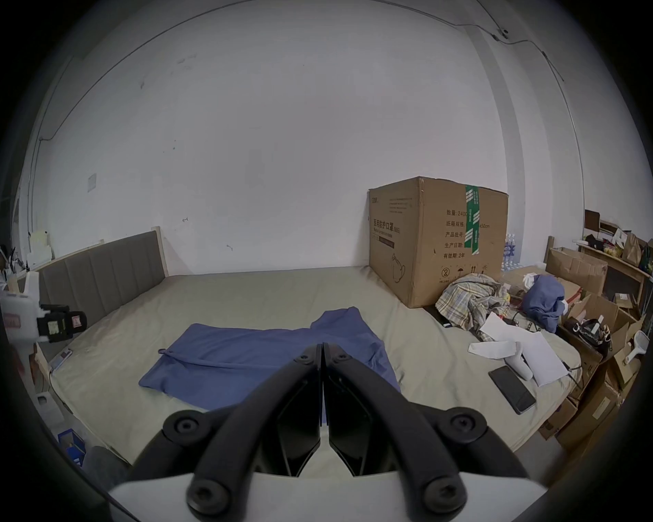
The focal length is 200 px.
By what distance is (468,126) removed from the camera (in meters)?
1.032

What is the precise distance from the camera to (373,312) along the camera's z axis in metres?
0.692

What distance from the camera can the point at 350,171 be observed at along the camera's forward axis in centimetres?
112.1

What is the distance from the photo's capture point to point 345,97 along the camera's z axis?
3.157 feet

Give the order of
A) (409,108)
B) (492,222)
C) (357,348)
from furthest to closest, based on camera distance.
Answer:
(409,108) → (492,222) → (357,348)

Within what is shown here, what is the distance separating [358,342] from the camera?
20.36 inches

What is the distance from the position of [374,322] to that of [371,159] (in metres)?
0.977

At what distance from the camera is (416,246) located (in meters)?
0.656

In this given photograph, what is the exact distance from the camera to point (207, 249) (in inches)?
46.37

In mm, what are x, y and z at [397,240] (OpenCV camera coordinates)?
(308, -89, 813)

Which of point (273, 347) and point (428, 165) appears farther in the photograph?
point (428, 165)

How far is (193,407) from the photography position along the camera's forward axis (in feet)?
0.914

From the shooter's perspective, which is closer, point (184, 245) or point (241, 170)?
point (241, 170)

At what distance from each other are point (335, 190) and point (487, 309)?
1010 mm

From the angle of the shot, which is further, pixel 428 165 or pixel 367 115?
pixel 428 165

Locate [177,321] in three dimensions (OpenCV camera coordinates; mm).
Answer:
(-589, 239, 602)

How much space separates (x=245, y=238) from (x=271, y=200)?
0.978 feet

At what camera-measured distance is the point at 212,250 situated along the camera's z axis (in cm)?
118.3

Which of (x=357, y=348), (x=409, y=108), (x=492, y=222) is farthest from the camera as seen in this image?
(x=409, y=108)

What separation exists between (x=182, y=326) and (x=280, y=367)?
1.451 feet

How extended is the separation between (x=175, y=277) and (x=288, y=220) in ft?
3.035

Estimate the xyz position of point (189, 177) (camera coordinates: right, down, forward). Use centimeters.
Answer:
(-93.3, -57.1, 103.4)

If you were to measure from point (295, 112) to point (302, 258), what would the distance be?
0.947 metres
